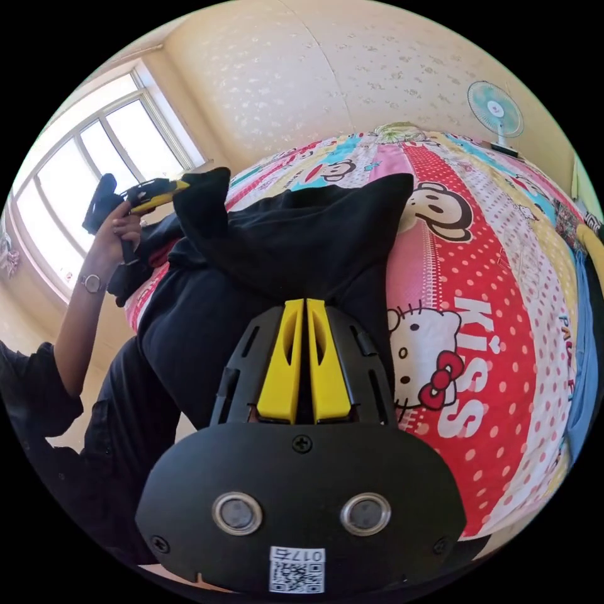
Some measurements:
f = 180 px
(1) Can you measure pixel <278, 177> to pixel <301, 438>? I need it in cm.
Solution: My estimate is 86.5 cm.
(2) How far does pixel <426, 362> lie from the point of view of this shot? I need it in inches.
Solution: About 4.5 in from the camera.
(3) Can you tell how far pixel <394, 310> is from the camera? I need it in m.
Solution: That's 0.151 m.
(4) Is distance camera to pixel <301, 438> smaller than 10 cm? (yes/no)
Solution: yes
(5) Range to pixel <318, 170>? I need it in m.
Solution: It's about 0.539 m away.
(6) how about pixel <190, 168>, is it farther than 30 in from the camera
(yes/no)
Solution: yes
